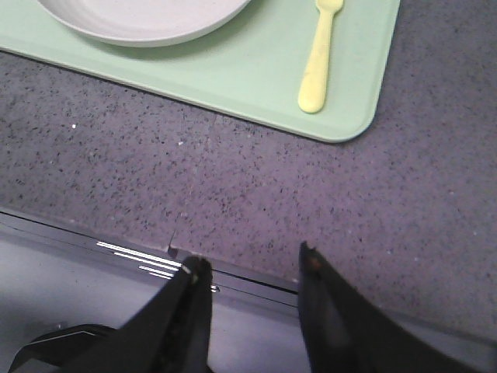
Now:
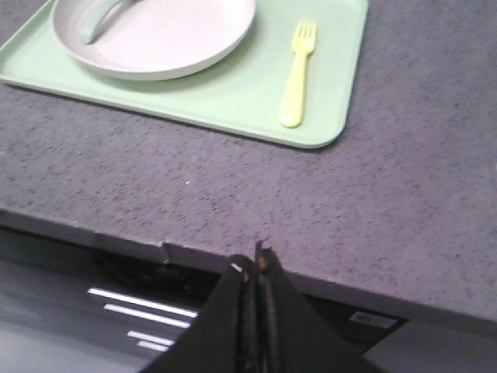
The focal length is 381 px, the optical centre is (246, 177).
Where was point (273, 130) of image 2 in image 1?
[292, 115]
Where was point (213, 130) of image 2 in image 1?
[220, 113]
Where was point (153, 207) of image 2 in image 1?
[155, 207]
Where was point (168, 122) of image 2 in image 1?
[171, 99]
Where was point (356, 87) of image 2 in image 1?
[390, 59]
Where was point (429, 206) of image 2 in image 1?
[462, 215]
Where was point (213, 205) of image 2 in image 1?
[223, 207]
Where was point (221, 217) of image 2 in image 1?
[231, 222]
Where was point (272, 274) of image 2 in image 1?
on the gripper
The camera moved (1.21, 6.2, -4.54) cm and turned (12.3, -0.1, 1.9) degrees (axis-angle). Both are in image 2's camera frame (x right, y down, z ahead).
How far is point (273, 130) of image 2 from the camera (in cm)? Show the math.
Same point in image 1: (292, 115)
Lens distortion: small
With the camera's turn undone = (292, 115) rotated by (-12.3, 0.1, -1.9) degrees = (291, 196)
Disparity in y = 196 − 130 = 66 px
Pixels from centre = 196 − 177 = 19 px
Depth = (focal length × move down − pixels from centre × move ahead) ÷ disparity = (381 × 6.2 − 19 × (-4.54)) ÷ 66 = (2362.2 − (-86.26)) ÷ 66 = 2448.46 ÷ 66 = 37.1 cm
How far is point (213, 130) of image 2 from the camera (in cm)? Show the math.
Same point in image 1: (220, 113)
Lens distortion: small
With the camera's turn undone = (220, 113) rotated by (-12.3, 0.1, -1.9) degrees = (220, 196)
Disparity in y = 196 − 130 = 66 px
Pixels from centre = 196 − 177 = 19 px
Depth = (focal length × move down − pixels from centre × move ahead) ÷ disparity = (381 × 6.2 − 19 × (-4.54)) ÷ 66 = (2362.2 − (-86.26)) ÷ 66 = 2448.46 ÷ 66 = 37.1 cm
